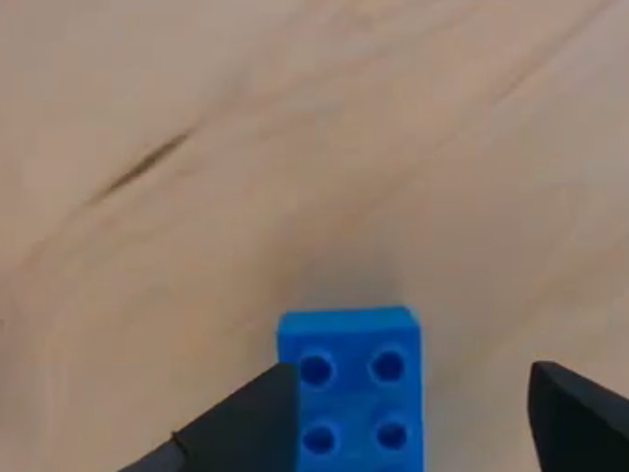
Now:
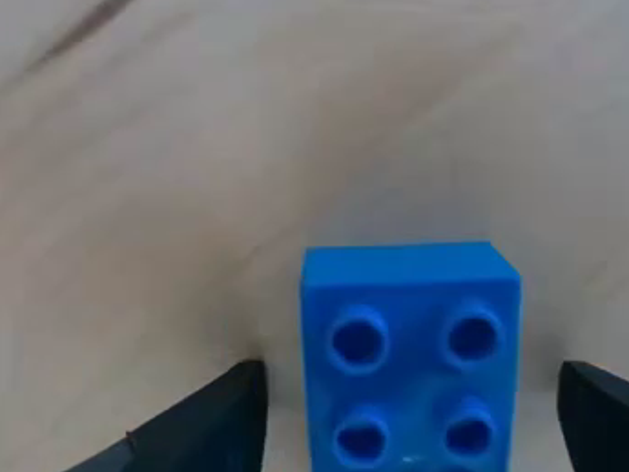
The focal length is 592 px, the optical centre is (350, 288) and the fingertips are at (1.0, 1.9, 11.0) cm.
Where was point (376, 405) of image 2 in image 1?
[328, 414]
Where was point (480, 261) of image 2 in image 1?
[389, 314]
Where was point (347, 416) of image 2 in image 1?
[310, 422]
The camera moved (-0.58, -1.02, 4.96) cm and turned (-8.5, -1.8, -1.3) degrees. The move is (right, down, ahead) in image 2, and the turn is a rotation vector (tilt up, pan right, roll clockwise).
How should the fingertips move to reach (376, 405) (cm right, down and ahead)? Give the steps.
Same point in image 1: (328, 414)
Lens distortion: small
With the camera's turn undone = (328, 414) rotated by (8.5, 1.8, 1.3) degrees = (345, 324)
Parallax in y = 324 − 405 = -81 px
Pixels from centre = 324 − 288 = 36 px
Depth = (focal length × move down − pixels from centre × move ahead) ÷ parallax = (592 × (-1.02) − 36 × 4.96) ÷ (-81) = (-603.84 − 178.56) ÷ (-81) = -782.4 ÷ (-81) = 9.7 cm
Right of the camera = (x − centre x) × depth ÷ focal length = (376 − 350) × 9.7 ÷ 592 = 0.4 cm
Down from the camera = (y − centre y) × depth ÷ focal length = (405 − 288) × 9.7 ÷ 592 = 1.9 cm
From the fingertips = (right, down, depth) − fingertips = (0.4, 1.9, 9.7) − (1.0, 1.9, 11.0) = (-0.6, 0.0, -1.3) cm
Between the fingers? yes
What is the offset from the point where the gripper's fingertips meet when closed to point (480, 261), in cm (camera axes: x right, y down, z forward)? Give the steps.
Same point in image 1: (389, 314)
Lens distortion: small
With the camera's turn undone = (389, 314) rotated by (8.5, 1.8, 1.3) degrees = (408, 227)
Parallax in x = 408 − 480 = -72 px
Pixels from centre = 408 − 350 = 58 px
Depth = (focal length × move right − pixels from centre × move ahead) ÷ parallax = (592 × (-0.58) − 58 × 4.96) ÷ (-72) = (-343.36 − 287.68) ÷ (-72) = -631.04 ÷ (-72) = 8.8 cm
Right of the camera = (x − centre x) × depth ÷ focal length = (480 − 350) × 8.8 ÷ 592 = 1.9 cm
Down from the camera = (y − centre y) × depth ÷ focal length = (261 − 288) × 8.8 ÷ 592 = -0.4 cm
From the fingertips = (right, down, depth) − fingertips = (1.9, -0.4, 8.8) − (1.0, 1.9, 11.0) = (0.9, -2.3, -2.2) cm
Between the fingers? no
